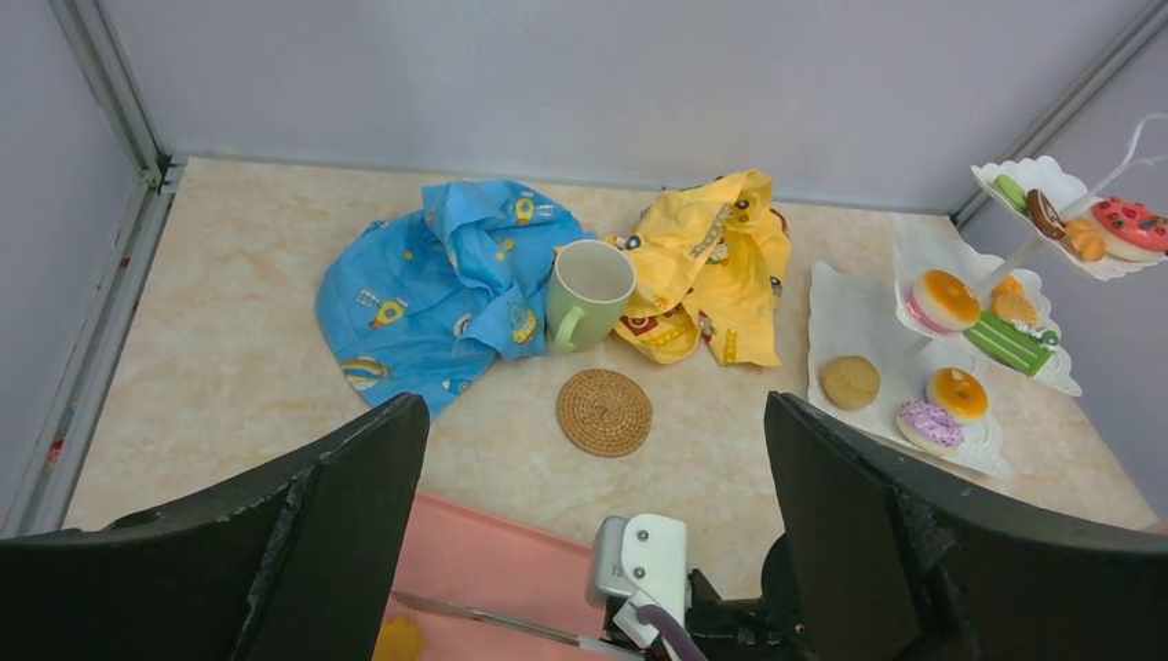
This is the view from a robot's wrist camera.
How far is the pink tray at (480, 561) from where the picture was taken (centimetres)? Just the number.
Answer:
49.3
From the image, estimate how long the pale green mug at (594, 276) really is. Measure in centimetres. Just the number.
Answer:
11.3
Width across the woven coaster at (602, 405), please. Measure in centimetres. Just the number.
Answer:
9.8
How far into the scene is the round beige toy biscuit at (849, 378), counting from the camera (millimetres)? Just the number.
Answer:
660
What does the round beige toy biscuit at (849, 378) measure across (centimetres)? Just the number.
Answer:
6.2
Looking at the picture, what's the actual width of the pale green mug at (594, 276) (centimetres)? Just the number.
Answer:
7.3
